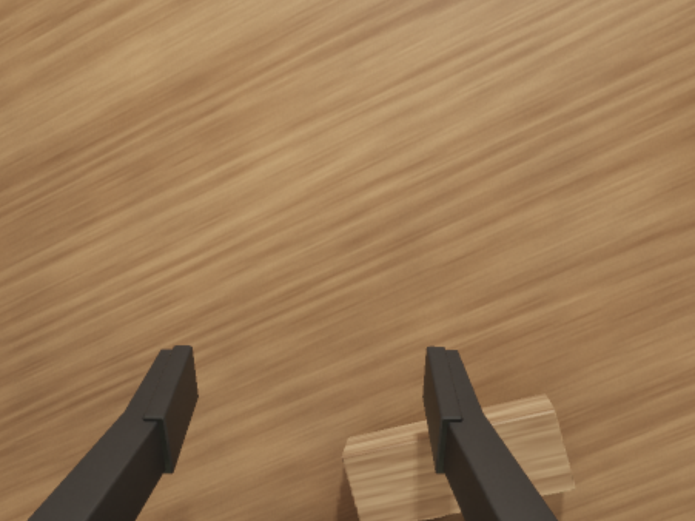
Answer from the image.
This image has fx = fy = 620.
[request] How far is pixel <412, 28> from me, looking through this camera (cm)? Return JSON.
[reply] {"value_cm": 19.6}
[request] Estimate the distance that separates the block @ <412, 483> and pixel <626, 321>. Answer in cm. Return JSON.
[reply] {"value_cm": 8.5}
[request] How far from the camera would you say the block @ <412, 483> is (cm)? Return JSON.
[reply] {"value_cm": 19.2}
[request] how far is it pixel <313, 168> to pixel <535, 395>
Answer in cm. Return JSON.
[reply] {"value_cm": 10.4}
[request] If I'm looking through this camera, how far away is pixel <284, 379> (cm)? Return JSON.
[reply] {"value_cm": 21.2}
[request] If I'm looking through this camera, how far away is pixel <626, 321> (cm)? Return JSON.
[reply] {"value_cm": 19.5}
[request] Distance from pixel <68, 122> to pixel <412, 28> (cm)? Return JSON.
[reply] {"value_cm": 12.2}
[request] Where along the depth axis is pixel <313, 168>, counting from the camera (cm)? Return JSON.
[reply] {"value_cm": 20.5}
